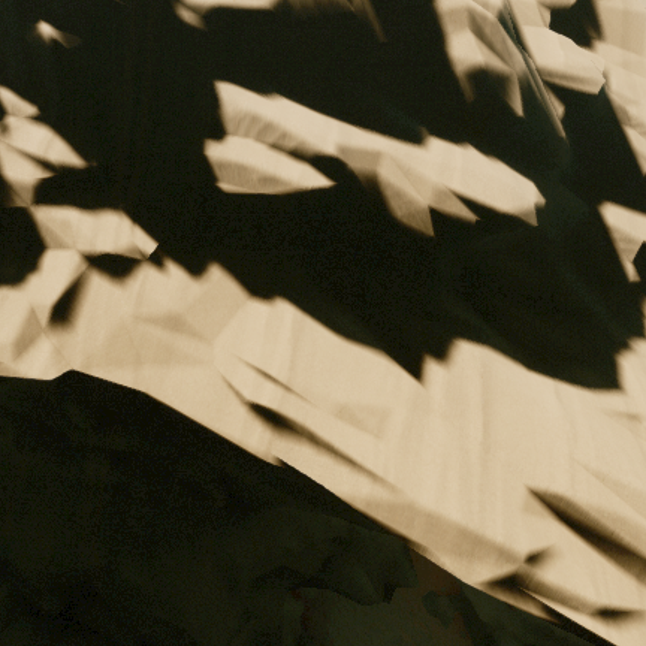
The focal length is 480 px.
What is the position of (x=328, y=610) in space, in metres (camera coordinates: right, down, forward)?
(0.02, 11.58, 21.13)

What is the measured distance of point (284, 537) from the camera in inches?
454

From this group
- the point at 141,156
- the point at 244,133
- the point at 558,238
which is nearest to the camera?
the point at 244,133

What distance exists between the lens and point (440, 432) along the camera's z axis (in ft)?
25.8

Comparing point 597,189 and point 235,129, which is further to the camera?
point 597,189

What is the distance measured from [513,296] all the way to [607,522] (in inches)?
146

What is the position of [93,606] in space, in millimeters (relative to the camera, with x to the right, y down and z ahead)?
(-4952, 5981, 10397)

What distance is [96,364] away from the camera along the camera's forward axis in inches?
286

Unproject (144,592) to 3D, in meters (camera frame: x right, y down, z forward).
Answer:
(-3.78, 5.55, 10.25)

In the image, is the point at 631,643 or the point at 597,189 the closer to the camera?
the point at 631,643

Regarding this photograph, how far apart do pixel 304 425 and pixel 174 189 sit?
445cm

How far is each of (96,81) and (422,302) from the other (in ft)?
22.2

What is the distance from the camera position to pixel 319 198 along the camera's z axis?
292 inches

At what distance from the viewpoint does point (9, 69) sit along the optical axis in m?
7.52

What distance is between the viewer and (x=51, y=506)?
10070 millimetres

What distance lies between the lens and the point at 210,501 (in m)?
9.91

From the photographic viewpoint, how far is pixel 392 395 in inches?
311

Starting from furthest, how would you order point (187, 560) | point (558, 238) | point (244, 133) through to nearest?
1. point (187, 560)
2. point (558, 238)
3. point (244, 133)

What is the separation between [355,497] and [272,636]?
9832 mm

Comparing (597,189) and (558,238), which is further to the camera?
(597,189)

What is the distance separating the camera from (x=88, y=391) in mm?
7625

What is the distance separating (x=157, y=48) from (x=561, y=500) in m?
9.35

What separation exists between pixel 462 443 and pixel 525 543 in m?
1.47
